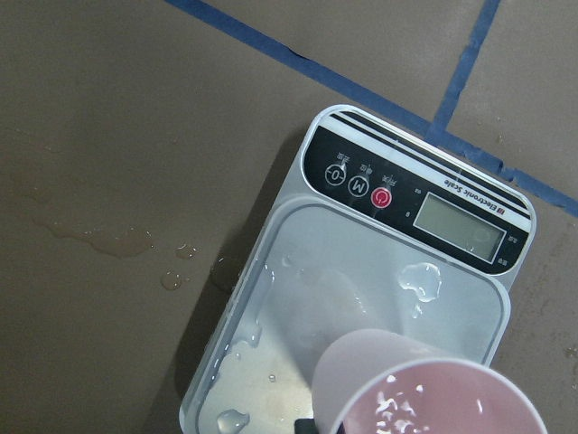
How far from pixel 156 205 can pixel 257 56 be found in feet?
0.338

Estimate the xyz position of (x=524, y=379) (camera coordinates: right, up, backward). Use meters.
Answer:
(0.155, -0.105, -0.276)

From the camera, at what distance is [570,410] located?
282 millimetres

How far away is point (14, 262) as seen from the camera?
0.757 feet

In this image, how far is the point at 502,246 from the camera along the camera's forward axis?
0.808 feet

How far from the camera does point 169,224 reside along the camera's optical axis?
9.46 inches

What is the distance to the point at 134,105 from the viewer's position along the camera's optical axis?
0.768 feet

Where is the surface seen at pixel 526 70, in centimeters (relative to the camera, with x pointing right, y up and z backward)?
(14.9, 9.3, -26.3)

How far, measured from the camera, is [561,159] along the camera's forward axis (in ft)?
0.886

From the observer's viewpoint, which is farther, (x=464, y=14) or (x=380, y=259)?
(x=464, y=14)

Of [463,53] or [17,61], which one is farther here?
[463,53]

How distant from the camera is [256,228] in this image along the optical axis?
9.71 inches

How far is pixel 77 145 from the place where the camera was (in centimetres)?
23.1

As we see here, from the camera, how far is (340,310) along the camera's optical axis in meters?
0.223

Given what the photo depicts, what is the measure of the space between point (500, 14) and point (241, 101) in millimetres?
170

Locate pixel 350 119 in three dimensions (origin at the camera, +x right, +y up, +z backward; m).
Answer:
(0.034, 0.055, -0.232)

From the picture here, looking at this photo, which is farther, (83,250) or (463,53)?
(463,53)

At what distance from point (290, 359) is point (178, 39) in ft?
0.610

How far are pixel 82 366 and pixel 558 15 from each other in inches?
14.13

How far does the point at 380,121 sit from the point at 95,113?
0.518 ft

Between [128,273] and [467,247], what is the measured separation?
19.5cm
